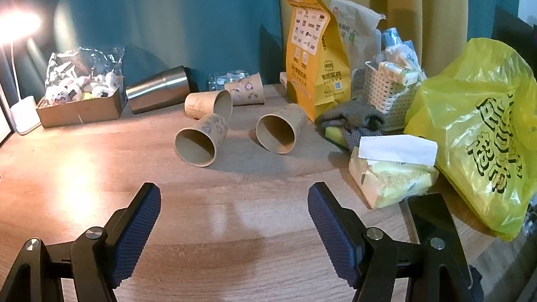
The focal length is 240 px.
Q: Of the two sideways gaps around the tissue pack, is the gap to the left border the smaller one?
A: No
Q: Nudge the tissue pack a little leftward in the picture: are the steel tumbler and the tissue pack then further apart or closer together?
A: Closer together
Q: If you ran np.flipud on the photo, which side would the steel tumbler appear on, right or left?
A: Left
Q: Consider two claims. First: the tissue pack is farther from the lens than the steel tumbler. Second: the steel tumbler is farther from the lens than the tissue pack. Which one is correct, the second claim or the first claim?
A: The second claim
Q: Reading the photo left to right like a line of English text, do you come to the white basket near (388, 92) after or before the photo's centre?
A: After
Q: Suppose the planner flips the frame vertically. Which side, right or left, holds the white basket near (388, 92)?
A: Right
